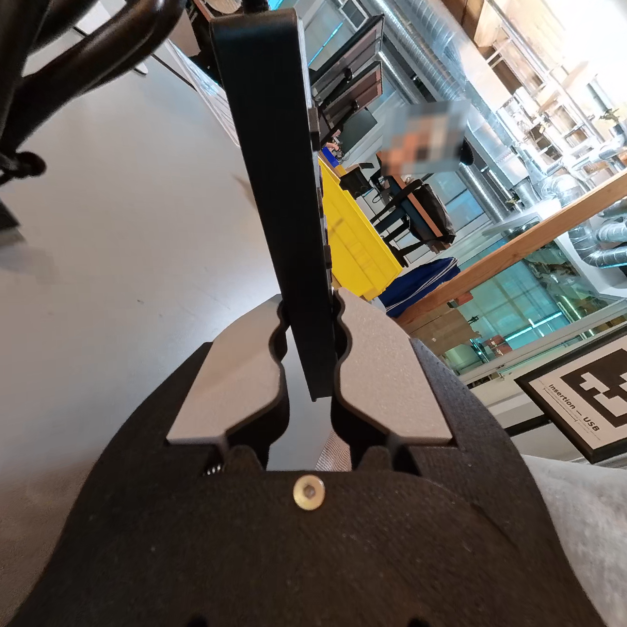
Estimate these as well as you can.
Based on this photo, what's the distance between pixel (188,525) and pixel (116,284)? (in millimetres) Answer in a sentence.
Measured in 3D, the distance from pixel (188,525) to pixel (116,284) is 147 millimeters.
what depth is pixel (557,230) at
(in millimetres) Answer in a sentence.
Relative to the camera, pixel (557,230) sits at a depth of 2349 millimeters.
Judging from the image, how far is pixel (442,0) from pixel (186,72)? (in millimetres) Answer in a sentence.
The distance from pixel (442,0) to pixel (186,72) is 5954 millimeters.
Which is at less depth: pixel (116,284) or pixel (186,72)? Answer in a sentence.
Looking at pixel (116,284) and pixel (186,72), what sits nearer the lens is pixel (116,284).
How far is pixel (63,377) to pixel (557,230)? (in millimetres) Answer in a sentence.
Between pixel (63,377) and pixel (557,230), the distance is 3290 millimeters.
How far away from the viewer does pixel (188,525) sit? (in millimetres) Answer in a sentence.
From where the picture was taken, pixel (188,525) is about 46 millimeters away.
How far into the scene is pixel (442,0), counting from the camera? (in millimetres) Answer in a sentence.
The estimated depth of pixel (442,0) from the camera is 4010 millimeters.
